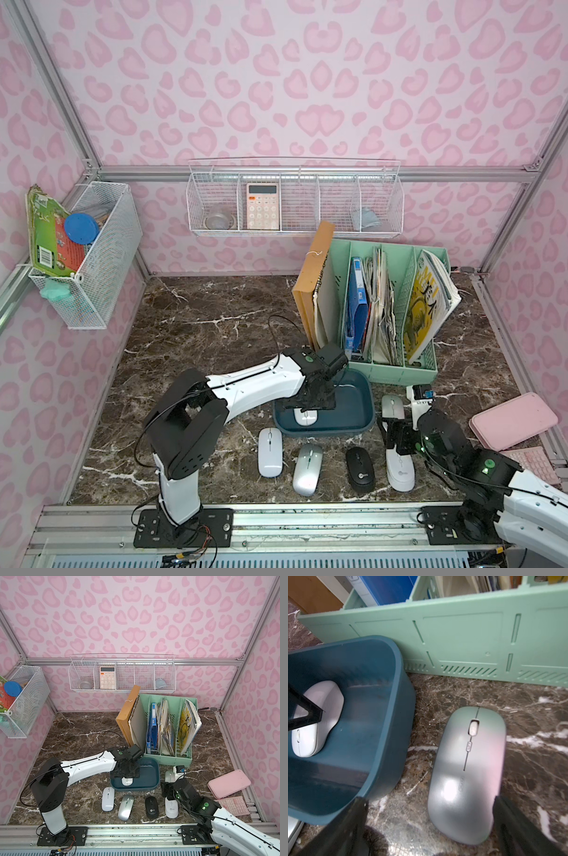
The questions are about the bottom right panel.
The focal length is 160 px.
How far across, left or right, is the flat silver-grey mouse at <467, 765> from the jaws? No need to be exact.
3 cm right.

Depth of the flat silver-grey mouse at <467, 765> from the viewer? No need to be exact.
13 cm.

